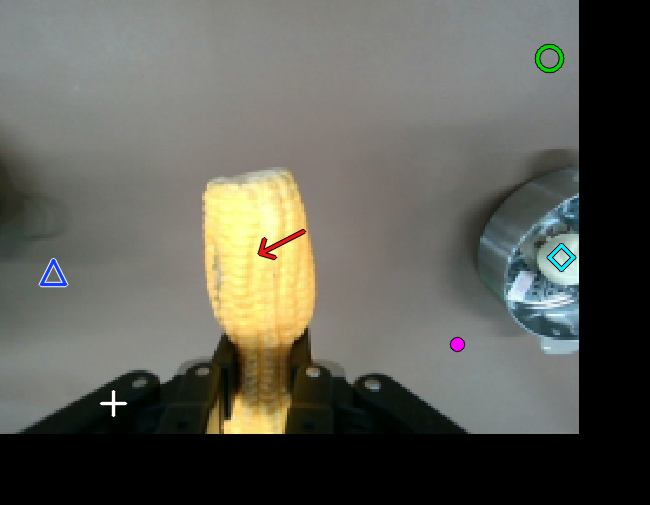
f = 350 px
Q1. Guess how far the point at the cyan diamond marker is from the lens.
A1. Somewhere near 48.8 cm.

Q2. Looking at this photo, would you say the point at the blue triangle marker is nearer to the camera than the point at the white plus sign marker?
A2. Nope.

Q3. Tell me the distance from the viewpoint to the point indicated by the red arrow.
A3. Maybe 12.9 cm.

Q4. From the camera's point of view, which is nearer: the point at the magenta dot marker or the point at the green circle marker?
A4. The point at the green circle marker, by the look of it.

